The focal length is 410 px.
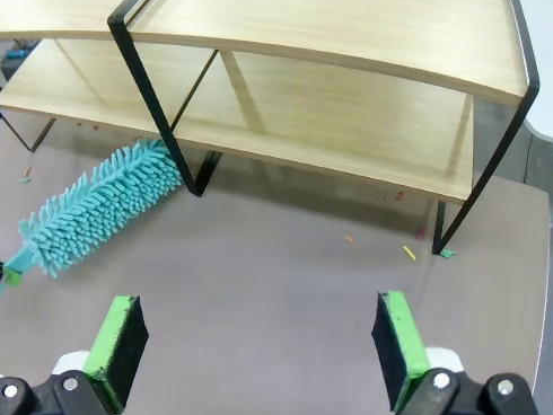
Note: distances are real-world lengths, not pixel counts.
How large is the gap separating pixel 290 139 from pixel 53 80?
452 mm

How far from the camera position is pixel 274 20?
364 mm

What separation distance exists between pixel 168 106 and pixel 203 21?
217 millimetres

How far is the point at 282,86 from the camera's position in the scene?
56.5 cm

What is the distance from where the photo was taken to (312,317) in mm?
573

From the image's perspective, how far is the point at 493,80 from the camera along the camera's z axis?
31.3 centimetres

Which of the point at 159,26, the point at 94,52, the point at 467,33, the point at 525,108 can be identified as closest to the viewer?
the point at 525,108

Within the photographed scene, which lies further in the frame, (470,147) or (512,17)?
(470,147)

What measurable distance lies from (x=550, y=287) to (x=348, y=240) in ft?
3.684

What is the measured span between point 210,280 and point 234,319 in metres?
0.073

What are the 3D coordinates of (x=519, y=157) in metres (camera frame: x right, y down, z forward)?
(0.998, -0.195, 1.461)

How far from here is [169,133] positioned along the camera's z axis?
20.94 inches

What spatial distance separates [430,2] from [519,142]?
1418mm

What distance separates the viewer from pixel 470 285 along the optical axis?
56.9 centimetres

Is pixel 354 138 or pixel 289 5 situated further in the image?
pixel 354 138

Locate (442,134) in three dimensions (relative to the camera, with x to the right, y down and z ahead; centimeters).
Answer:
(22.1, -9.4, 50.5)

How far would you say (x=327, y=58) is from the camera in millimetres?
346

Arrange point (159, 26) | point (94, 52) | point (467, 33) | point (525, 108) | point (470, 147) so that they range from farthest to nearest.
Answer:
point (94, 52) → point (470, 147) → point (159, 26) → point (467, 33) → point (525, 108)

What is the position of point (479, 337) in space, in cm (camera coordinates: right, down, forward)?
(30.0, 19.3, 53.2)

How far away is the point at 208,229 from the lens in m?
0.650

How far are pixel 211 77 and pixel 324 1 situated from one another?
260 mm

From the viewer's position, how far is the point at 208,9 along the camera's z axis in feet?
1.251

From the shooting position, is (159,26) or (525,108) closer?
(525,108)
